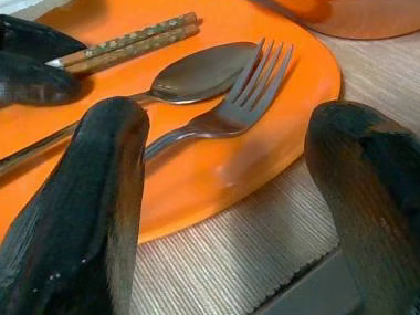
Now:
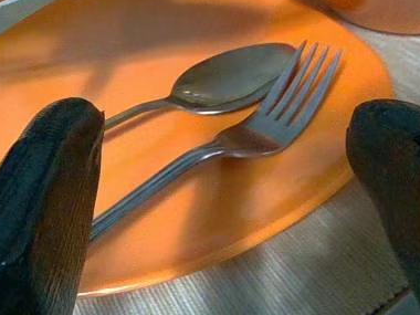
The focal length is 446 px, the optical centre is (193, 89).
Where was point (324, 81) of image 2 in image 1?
[281, 71]
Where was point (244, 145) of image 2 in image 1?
[214, 127]
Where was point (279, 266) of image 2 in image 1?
[244, 226]
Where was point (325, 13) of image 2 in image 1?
[289, 17]
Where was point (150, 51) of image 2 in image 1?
[134, 54]
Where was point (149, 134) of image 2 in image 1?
hidden
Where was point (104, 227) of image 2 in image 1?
hidden
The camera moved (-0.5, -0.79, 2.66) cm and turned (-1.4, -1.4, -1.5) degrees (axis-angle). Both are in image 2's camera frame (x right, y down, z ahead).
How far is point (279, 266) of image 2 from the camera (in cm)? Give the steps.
Match in image 1: (244, 226)
Lens distortion: small
With the camera's turn undone = (244, 226) rotated by (1.4, 1.4, 1.5) degrees = (251, 216)
Disparity in y = 216 − 266 = -50 px
Pixels from centre = 216 − 89 = 127 px
Depth = (focal length × move down − pixels from centre × move ahead) ÷ disparity = (446 × (-0.79) − 127 × 2.66) ÷ (-50) = (-352.34 − 337.82) ÷ (-50) = -690.16 ÷ (-50) = 13.8 cm
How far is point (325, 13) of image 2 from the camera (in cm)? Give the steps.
Match in image 1: (289, 17)
Lens distortion: small
With the camera's turn undone = (289, 17) rotated by (1.4, 1.4, 1.5) degrees = (303, 8)
Disparity in x = 303 − 325 = -22 px
Pixels from centre = 303 − 193 = 110 px
Depth = (focal length × move right − pixels from centre × move ahead) ÷ disparity = (446 × (-0.5) − 110 × 2.66) ÷ (-22) = (-223 − 292.6) ÷ (-22) = -515.6 ÷ (-22) = 23.4 cm
